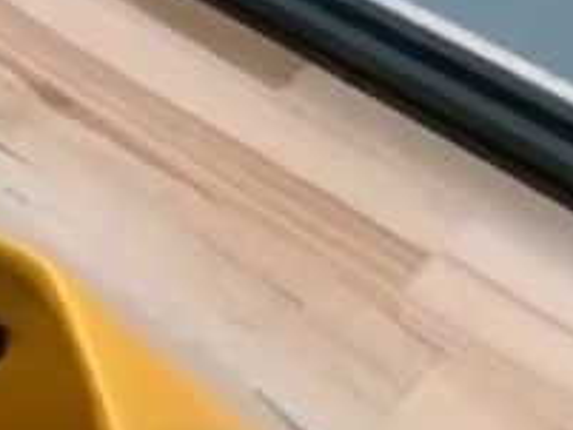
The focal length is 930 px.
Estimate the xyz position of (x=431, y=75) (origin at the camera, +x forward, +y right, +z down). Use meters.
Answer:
(0.328, 0.044, -0.044)

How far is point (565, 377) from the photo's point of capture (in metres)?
0.292

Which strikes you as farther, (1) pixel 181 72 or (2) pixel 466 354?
(1) pixel 181 72

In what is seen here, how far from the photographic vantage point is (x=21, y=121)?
33.3cm

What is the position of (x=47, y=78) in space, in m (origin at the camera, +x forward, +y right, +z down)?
(0.343, -0.089, -0.052)

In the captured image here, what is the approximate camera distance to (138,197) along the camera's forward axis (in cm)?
31.8

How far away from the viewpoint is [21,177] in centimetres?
32.1

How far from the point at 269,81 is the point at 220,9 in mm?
38

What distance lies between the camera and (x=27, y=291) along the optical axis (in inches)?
4.88

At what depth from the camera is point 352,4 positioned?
340 millimetres

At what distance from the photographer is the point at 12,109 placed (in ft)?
1.101

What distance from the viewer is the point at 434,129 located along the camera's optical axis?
0.333m

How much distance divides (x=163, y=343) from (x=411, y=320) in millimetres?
76

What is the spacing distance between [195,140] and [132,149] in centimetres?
2.2

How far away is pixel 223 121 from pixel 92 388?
0.243 metres

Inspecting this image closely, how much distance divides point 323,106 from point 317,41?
0.024 metres

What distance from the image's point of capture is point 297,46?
351mm

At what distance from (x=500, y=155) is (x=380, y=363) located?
8.2 centimetres

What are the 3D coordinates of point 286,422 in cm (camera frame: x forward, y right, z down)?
(28.1, 0.0, 6.3)

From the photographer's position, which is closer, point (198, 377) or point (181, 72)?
point (198, 377)
